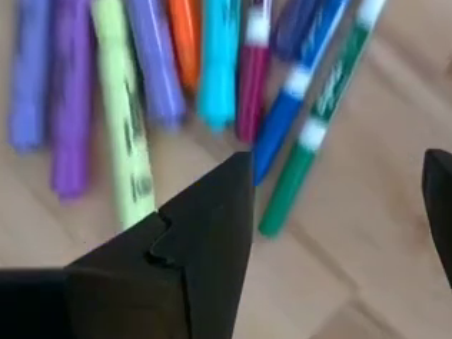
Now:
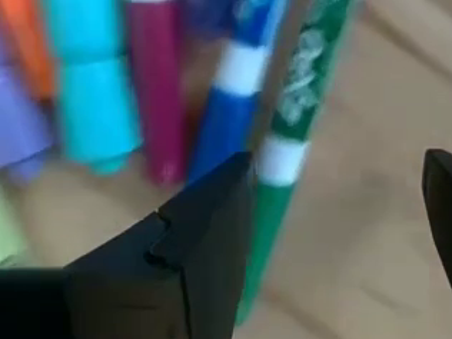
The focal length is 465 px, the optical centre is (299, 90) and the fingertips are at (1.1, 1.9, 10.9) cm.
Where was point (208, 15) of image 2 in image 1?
[286, 51]
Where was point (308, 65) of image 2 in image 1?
[333, 83]
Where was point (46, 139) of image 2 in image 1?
[185, 109]
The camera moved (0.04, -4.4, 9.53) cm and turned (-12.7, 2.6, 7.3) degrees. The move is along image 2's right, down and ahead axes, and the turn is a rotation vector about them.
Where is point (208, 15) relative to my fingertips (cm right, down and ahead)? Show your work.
Same point in image 1: (286, 51)
Lens distortion: small
Without the rotation = (286, 51) rotated by (12.7, -2.6, -7.3) degrees = (252, -53)
Shift in y = -53 - 15 = -68 px
Pixels from centre = -53 - 90 = -143 px
Depth = (focal length × move down - pixels from centre × move ahead) / shift = (465 × (-4.4) - (-143) × 9.53) / (-68) = (-2046 - (-1362.79)) / (-68) = -683.21 / (-68) = 10.0 cm
Right of the camera = (x - centre x) × depth / focal length = (208 - 299) × 10.0 / 465 = -2.0 cm
Down from the camera = (y - centre y) × depth / focal length = (15 - 90) × 10.0 / 465 = -1.6 cm
From the fingertips = (right, down, depth) - fingertips = (-2.0, -1.6, 10.0) - (1.1, 1.9, 10.9) = (-3.1, -3.5, -0.9) cm
If I closed now, would that point be between the fingertips? no
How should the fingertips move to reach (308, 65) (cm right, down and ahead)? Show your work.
Same point in image 1: (333, 83)
Lens distortion: small
Without the rotation = (333, 83) rotated by (12.7, -2.6, -7.3) degrees = (305, -25)
Shift in y = -25 - 65 = -90 px
Pixels from centre = -25 - 90 = -115 px
Depth = (focal length × move down - pixels from centre × move ahead) / shift = (465 × (-4.4) - (-115) × 9.53) / (-90) = (-2046 - (-1095.95)) / (-90) = -950.05 / (-90) = 10.6 cm
Right of the camera = (x - centre x) × depth / focal length = (308 - 299) × 10.6 / 465 = 0.2 cm
Down from the camera = (y - centre y) × depth / focal length = (65 - 90) × 10.6 / 465 = -0.6 cm
From the fingertips = (right, down, depth) - fingertips = (0.2, -0.6, 10.6) - (1.1, 1.9, 10.9) = (-0.9, -2.5, -0.3) cm
If I closed now, would that point be between the fingertips? no
